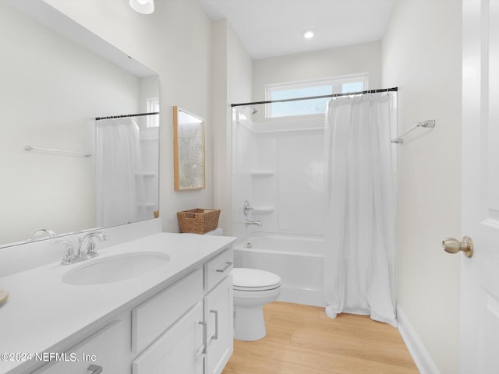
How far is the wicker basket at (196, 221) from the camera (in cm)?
200.0
